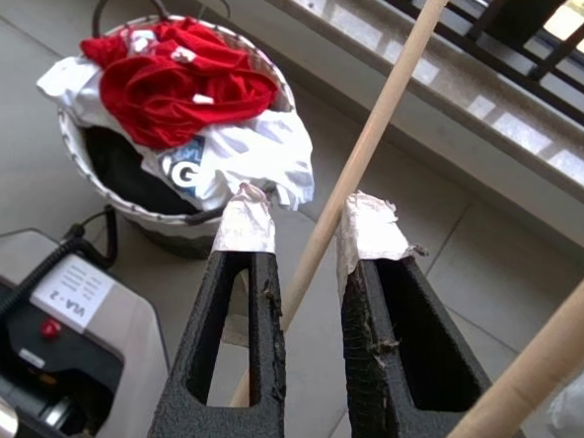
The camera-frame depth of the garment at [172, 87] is 945 mm.
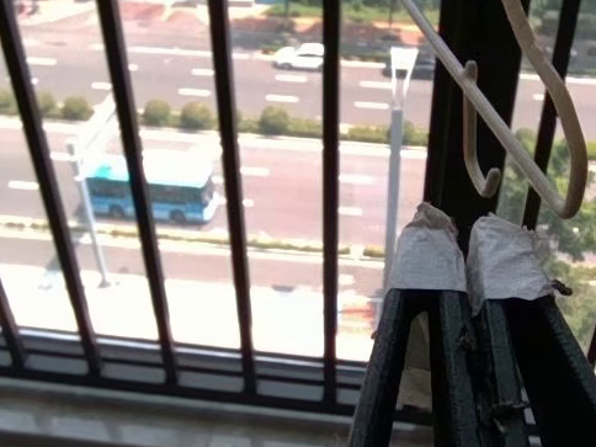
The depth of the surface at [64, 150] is 1093 mm.
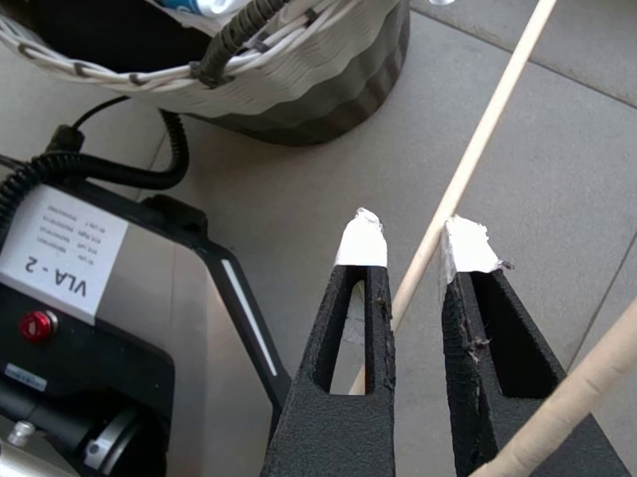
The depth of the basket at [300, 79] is 406 mm.
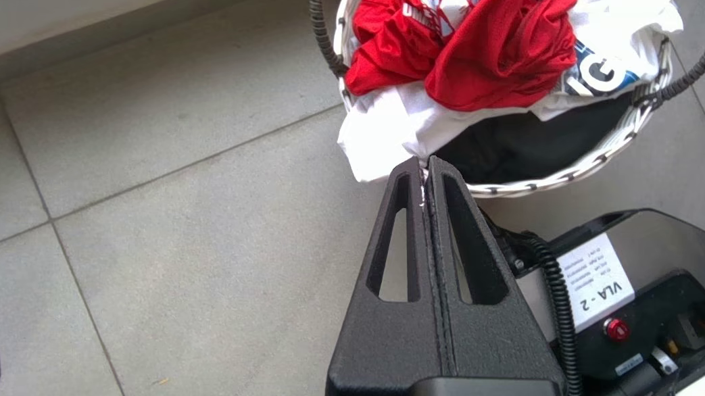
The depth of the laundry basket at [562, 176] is 462 mm.
